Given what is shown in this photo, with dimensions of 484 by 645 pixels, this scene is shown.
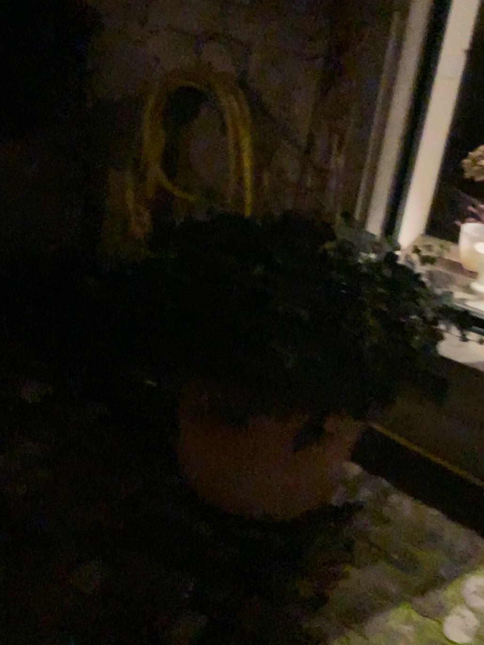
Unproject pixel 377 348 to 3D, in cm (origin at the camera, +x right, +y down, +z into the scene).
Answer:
(28, 5, 155)

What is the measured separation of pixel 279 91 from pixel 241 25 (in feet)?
0.68

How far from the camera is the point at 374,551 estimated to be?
1.80 metres

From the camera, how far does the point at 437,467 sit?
6.89 ft

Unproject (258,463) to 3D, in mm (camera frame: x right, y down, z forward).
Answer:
(38, 321, 1707)

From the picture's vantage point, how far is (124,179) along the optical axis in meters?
2.47

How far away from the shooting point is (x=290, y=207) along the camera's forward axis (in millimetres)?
2109

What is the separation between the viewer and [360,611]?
5.40ft

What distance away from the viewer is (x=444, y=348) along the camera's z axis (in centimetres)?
201

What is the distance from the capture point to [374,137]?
1.96 m

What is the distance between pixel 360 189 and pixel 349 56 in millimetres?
363

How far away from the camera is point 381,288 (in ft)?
5.64

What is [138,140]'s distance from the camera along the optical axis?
238cm

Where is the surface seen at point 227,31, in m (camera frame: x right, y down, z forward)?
(-0.04, -0.79, 1.98)
